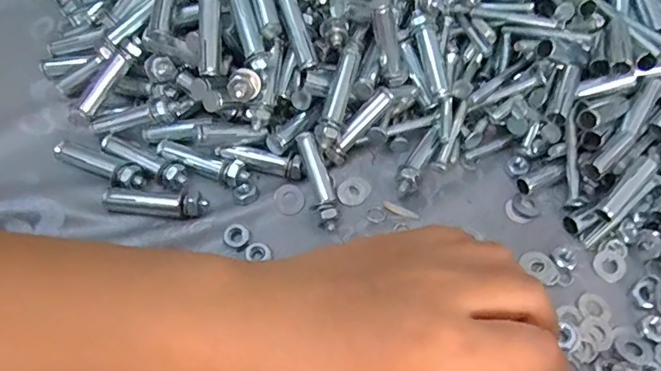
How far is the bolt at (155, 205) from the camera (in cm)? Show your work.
Edges: (101, 201), (209, 206)
Actual span ~ 5.7 cm
Span in the image = sqrt((209 - 101)**2 + (206 - 201)**2) = 108 px
Focal length ~ 500 px
Depth = focal length * actual span / span in the image = 500 * 5.7 / 108 = 26.4 cm
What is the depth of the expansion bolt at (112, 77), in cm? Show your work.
Edges: (139, 38), (79, 114)
Actual span ~ 5.5 cm
Span in the image = sqrt((139 - 79)**2 + (114 - 38)**2) = 97 px
Depth = focal length * actual span / span in the image = 500 * 5.5 / 97 = 28.4 cm
